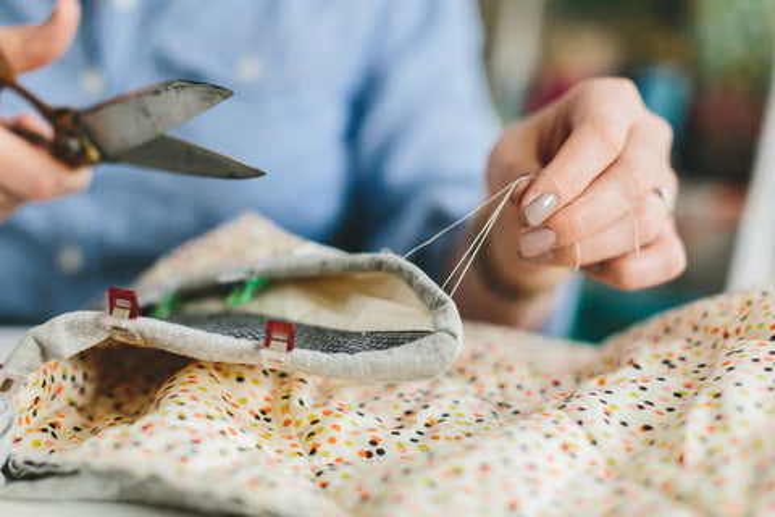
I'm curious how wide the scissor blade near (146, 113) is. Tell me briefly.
Maybe 0.9 in.
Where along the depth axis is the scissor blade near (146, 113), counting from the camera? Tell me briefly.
About 14.9 in.
